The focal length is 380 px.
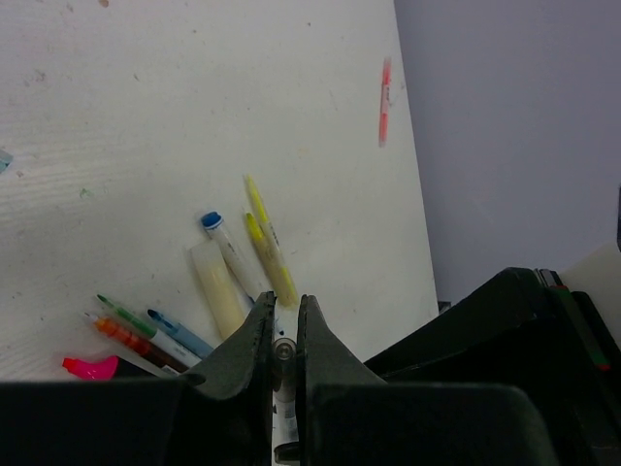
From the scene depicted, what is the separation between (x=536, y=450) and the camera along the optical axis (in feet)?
0.101

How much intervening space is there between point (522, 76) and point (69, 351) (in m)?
0.701

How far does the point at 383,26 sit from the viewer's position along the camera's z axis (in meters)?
0.599

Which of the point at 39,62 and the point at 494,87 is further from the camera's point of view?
the point at 494,87

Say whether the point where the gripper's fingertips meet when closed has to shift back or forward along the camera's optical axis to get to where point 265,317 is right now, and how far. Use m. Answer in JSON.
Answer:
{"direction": "back", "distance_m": 0.037}

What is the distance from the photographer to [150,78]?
26.6cm

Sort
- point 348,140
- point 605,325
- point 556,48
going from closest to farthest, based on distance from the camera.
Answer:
point 605,325 → point 348,140 → point 556,48

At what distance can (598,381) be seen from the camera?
0.112 metres

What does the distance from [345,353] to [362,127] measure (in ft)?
1.568

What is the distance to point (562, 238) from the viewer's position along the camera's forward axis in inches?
25.52

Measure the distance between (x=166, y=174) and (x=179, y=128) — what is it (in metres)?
0.038

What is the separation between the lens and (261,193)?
354 millimetres

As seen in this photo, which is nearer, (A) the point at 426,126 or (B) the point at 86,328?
(B) the point at 86,328

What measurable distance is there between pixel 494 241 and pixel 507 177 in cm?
12.2

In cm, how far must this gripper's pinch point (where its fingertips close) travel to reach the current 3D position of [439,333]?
5.9

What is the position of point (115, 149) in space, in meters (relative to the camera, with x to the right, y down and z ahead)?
(-0.131, -0.057, 0.245)

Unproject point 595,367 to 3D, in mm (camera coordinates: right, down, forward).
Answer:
(85, 40, 114)

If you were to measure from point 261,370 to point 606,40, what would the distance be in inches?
27.95

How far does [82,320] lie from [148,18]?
211 millimetres

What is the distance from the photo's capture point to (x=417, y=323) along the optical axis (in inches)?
26.33

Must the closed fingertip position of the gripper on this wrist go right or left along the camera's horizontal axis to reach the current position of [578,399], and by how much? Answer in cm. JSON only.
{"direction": "right", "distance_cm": 8.9}

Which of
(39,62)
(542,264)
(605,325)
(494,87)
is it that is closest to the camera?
(605,325)

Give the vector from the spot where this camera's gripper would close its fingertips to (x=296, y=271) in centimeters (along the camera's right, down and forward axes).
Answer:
(-1.3, 1.2, 24.5)

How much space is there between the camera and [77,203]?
0.224 metres

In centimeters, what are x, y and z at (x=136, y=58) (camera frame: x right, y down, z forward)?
(-12.4, -12.2, 25.8)

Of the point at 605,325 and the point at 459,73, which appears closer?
the point at 605,325

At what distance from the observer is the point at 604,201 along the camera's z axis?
0.601 meters
